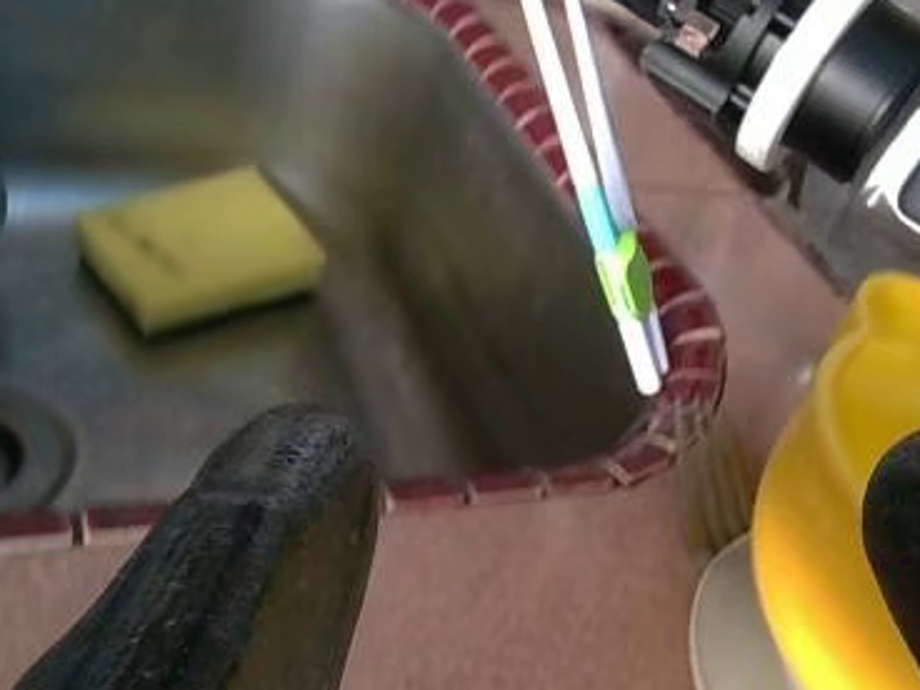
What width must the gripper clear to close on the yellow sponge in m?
roughly 0.093 m
